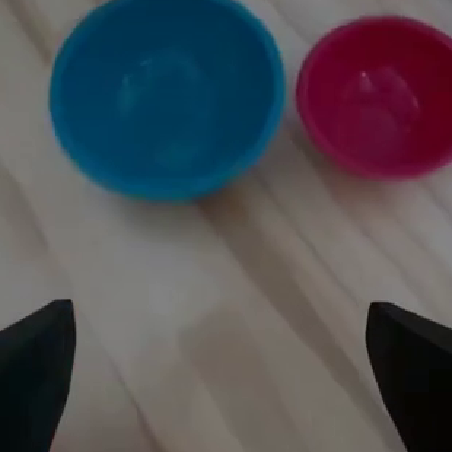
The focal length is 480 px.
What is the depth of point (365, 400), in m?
0.312
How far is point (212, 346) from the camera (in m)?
0.329
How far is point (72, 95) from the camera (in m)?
0.322
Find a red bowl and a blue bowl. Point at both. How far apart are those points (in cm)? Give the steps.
Red bowl: pixel (387, 91), depth: about 33.7 cm
Blue bowl: pixel (166, 89), depth: about 36.4 cm
Difference across the image: about 15.8 cm
Depth difference = 36.4 - 33.7 = 2.7 cm
Total distance = sqrt(difference across the image^2 + depth difference^2) = sqrt(15.8^2 + 2.7^2) = 16.0 cm
